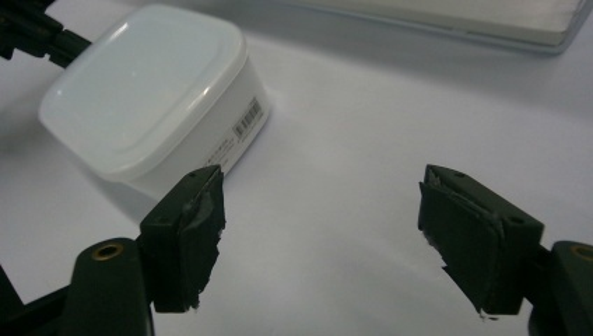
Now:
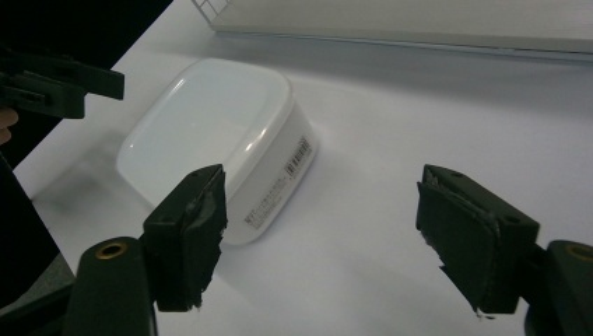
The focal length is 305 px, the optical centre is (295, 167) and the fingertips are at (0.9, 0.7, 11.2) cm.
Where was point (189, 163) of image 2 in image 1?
[125, 118]
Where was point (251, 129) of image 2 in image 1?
[194, 85]
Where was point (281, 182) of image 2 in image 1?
[228, 144]
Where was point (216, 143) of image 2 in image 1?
[155, 98]
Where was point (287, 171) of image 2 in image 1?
[235, 132]
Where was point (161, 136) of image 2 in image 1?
[95, 84]
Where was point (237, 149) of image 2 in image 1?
[176, 106]
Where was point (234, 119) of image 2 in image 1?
[177, 72]
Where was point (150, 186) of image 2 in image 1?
[78, 138]
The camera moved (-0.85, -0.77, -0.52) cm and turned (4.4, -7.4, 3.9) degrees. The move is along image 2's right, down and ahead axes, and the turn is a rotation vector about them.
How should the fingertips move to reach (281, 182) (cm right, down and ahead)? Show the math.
In image 1: (228, 144)
Lens distortion: small
Without the rotation = (228, 144) rotated by (-4.4, 7.4, -3.9) degrees = (268, 171)
Parallax in x = 268 - 281 = -13 px
Pixels from centre = 268 - 295 = -27 px
Depth = (focal length * move right - pixels from centre * move ahead) / parallax = (305 * (-0.85) - (-27) * (-0.52)) / (-13) = (-259.25 - 14.04) / (-13) = -273.29 / (-13) = 21.0 cm
Right of the camera = (x - centre x) * depth / focal length = (281 - 295) * 21.0 / 305 = -1.0 cm
Down from the camera = (y - centre y) * depth / focal length = (182 - 167) * 21.0 / 305 = 1.0 cm
From the fingertips = (right, down, depth) - fingertips = (-1.0, 1.0, 21.0) - (0.9, 0.7, 11.2) = (-1.9, 0.3, 9.8) cm
Would closing now pinch that exact spot? no
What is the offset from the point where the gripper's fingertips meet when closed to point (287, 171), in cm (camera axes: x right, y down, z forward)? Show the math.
In image 1: (235, 132)
Lens distortion: small
Without the rotation = (235, 132) rotated by (-4.4, 7.4, -3.9) degrees = (274, 159)
Parallax in x = 274 - 287 = -13 px
Pixels from centre = 274 - 295 = -21 px
Depth = (focal length * move right - pixels from centre * move ahead) / parallax = (305 * (-0.85) - (-21) * (-0.52)) / (-13) = (-259.25 - 10.92) / (-13) = -270.17 / (-13) = 20.8 cm
Right of the camera = (x - centre x) * depth / focal length = (287 - 295) * 20.8 / 305 = -0.5 cm
Down from the camera = (y - centre y) * depth / focal length = (171 - 167) * 20.8 / 305 = 0.3 cm
From the fingertips = (right, down, depth) - fingertips = (-0.5, 0.3, 20.8) - (0.9, 0.7, 11.2) = (-1.4, -0.4, 9.6) cm
Would closing now pinch that exact spot? no
